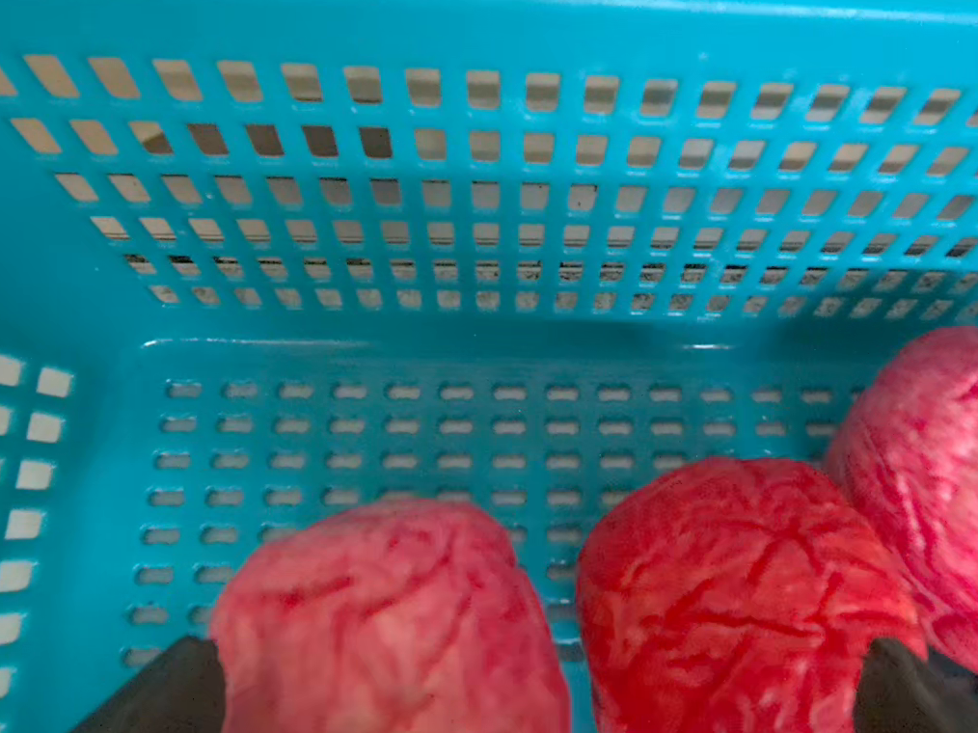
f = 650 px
Where's the teal basket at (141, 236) relative to you, gripper frame, all three ways? A rough figure will do. -> left 94 mm, then up 32 mm, then forward 80 mm
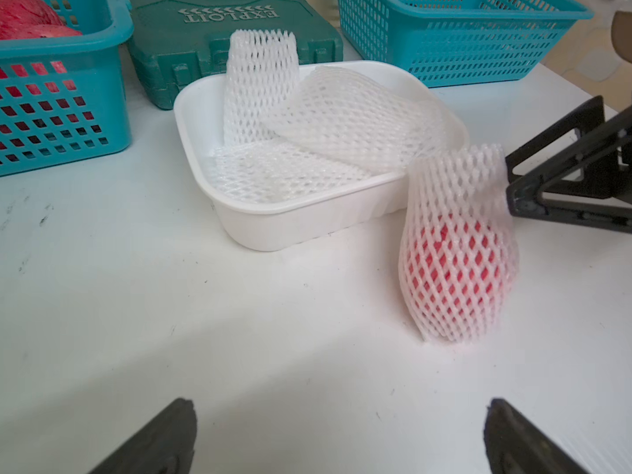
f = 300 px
Where's the white rectangular plastic tub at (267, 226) relative to you, gripper frame, all three ways? A rough figure will do. -> left 55 mm, then up 1 mm, then forward 140 mm
